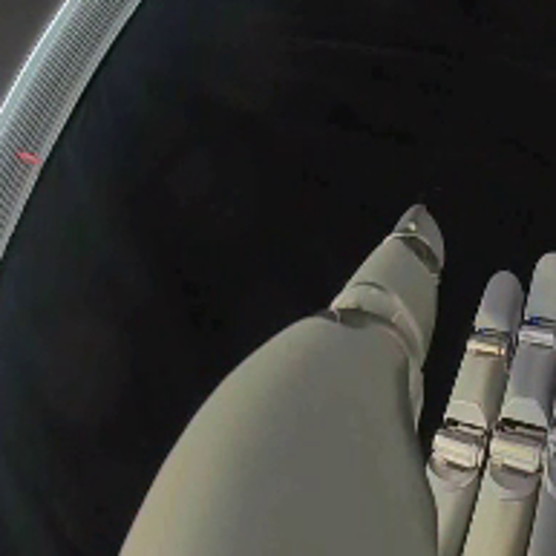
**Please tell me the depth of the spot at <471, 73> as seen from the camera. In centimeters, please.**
60.9 cm

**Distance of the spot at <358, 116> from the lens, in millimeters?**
654 mm

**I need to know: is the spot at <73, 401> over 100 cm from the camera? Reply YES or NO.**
NO

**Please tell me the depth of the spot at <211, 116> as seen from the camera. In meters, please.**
0.782 m

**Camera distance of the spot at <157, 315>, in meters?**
0.672 m

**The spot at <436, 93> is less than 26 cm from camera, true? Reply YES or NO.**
NO

